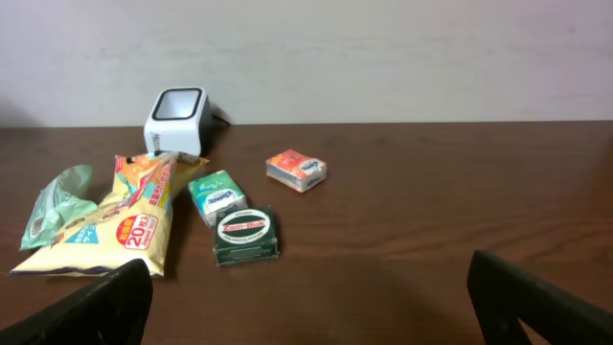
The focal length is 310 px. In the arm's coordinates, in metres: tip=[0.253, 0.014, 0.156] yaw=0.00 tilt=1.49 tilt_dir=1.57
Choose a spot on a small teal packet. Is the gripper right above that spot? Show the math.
Small teal packet: at (60, 205)
Where the gripper would land: below the picture
Gap right in the picture ≈ -0.279 m
Gap up in the picture ≈ 0.214 m
Picture right, in the arm's axes = (cos(yaw), sin(yaw)) = (cos(0.00), sin(0.00)) = (1.000, 0.000)
Picture up, in the arm's axes = (-sin(yaw), cos(yaw)) = (0.000, 1.000)
Move = gap right · picture right + gap up · picture up = -0.279 · (1.000, 0.000) + 0.214 · (0.000, 1.000) = (-0.279, 0.214) m
New position = tip + move = (0.253, 0.014) + (-0.279, 0.214) = (-0.026, 0.228) m
Distance to move = √((-0.279)² + 0.214²) = 0.352 m
Lined up (within 0.02 m)? 0.352 ≥ 0.02, so no
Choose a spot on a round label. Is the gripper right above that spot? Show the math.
Round label: at (243, 226)
Where the gripper would land: below the picture
Gap right in the picture ≈ -0.070 m
Gap up in the picture ≈ 0.190 m
Picture right, in the arm's axes = (cos(yaw), sin(yaw)) = (cos(0.00), sin(0.00)) = (1.000, 0.000)
Picture up, in the arm's axes = (-sin(yaw), cos(yaw)) = (0.000, 1.000)
Move = gap right · picture right + gap up · picture up = -0.070 · (1.000, 0.000) + 0.190 · (0.000, 1.000) = (-0.070, 0.190) m
New position = tip + move = (0.253, 0.014) + (-0.070, 0.190) = (0.183, 0.204) m
Distance to move = √((-0.070)² + 0.190²) = 0.202 m
Lined up (within 0.02 m)? 0.202 ≥ 0.02, so no
